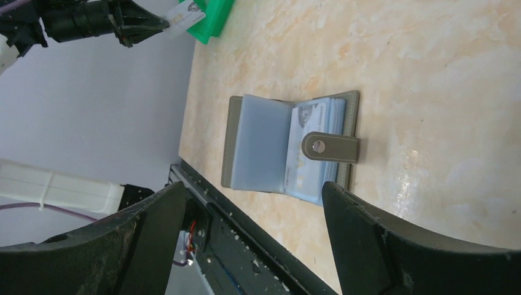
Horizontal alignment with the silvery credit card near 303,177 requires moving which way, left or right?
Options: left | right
right

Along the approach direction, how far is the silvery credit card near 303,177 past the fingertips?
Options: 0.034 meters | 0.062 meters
0.062 meters

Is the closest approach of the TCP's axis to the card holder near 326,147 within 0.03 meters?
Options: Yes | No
No

